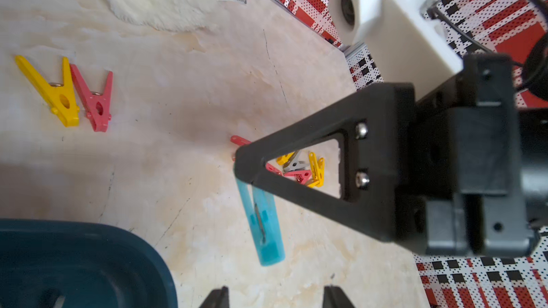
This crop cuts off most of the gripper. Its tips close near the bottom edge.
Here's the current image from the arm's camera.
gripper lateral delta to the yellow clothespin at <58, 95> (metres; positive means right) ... -0.163
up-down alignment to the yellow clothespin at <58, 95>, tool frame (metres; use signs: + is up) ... 0.056
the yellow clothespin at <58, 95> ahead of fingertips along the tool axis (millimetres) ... 116
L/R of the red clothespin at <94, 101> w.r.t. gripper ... left
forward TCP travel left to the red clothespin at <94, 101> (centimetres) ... 12.9
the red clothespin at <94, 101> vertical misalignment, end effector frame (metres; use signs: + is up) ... 0.050
